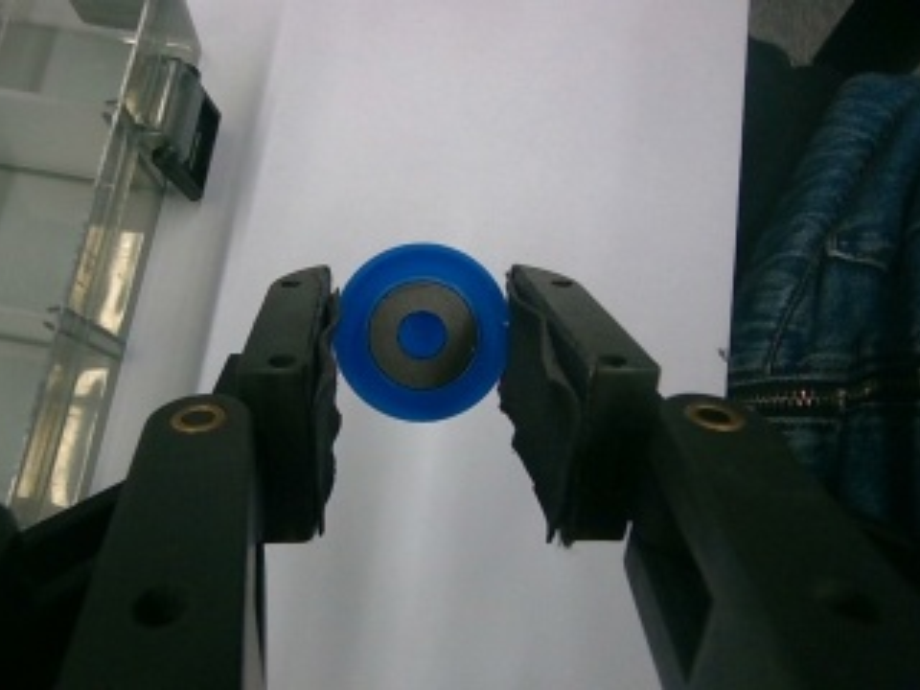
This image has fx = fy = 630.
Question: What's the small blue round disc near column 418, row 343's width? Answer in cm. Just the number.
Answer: 2.5

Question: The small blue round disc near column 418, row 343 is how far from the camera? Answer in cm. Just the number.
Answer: 9.5

